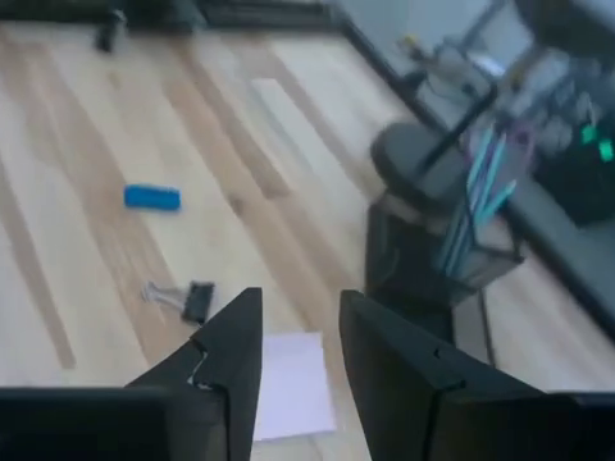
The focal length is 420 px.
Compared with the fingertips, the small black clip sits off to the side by seven centimetres to the left.
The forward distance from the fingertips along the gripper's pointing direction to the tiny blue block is twenty-seven centimetres.
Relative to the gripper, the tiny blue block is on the left.
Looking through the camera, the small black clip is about thirty-four centimetres away.
